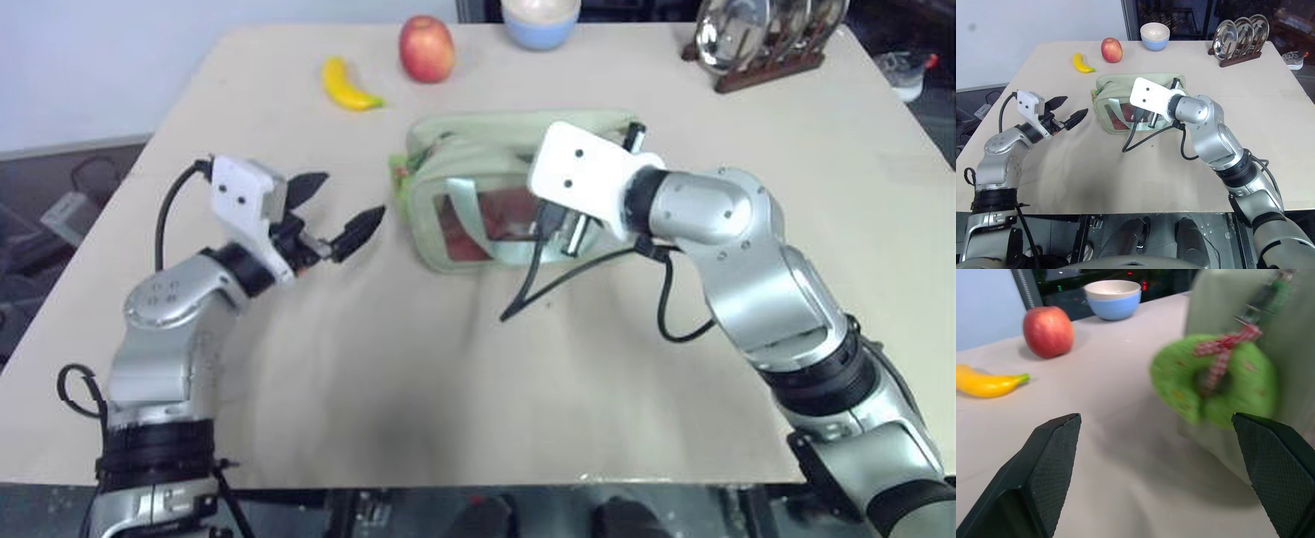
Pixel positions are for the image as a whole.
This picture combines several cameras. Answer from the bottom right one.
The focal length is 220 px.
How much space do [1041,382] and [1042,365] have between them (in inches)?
2.34

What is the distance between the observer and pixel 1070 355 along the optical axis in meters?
0.41

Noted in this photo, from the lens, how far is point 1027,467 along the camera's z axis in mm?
60

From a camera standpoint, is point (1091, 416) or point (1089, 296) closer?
point (1091, 416)

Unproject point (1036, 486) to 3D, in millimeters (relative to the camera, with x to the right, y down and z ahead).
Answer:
(-27, 22, 60)

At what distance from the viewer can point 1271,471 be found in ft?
0.24

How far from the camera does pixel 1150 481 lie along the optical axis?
7.38 inches

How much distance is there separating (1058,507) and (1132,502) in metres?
0.12

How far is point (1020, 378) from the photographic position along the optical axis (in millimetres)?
336

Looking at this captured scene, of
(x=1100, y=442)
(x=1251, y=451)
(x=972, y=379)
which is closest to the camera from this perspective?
(x=1251, y=451)

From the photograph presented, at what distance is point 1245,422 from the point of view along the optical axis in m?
0.09

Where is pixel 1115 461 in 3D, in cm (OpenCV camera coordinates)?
(-1.9, 5.3, 20.9)

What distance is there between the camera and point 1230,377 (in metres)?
0.12

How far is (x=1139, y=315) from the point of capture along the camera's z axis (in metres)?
0.54

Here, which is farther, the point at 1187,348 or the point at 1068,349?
the point at 1068,349

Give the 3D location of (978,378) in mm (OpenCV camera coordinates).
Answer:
(-237, -39, 328)

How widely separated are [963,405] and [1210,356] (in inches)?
13.68

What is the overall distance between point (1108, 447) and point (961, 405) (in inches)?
9.70

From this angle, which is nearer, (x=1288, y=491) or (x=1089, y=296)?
(x=1288, y=491)

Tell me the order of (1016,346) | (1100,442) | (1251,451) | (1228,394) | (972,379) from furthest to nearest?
(1016,346) > (972,379) > (1100,442) > (1228,394) > (1251,451)

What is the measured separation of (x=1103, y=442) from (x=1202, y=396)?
127mm

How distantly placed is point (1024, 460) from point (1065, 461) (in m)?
0.02

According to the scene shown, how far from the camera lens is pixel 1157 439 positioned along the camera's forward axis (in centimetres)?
22.3
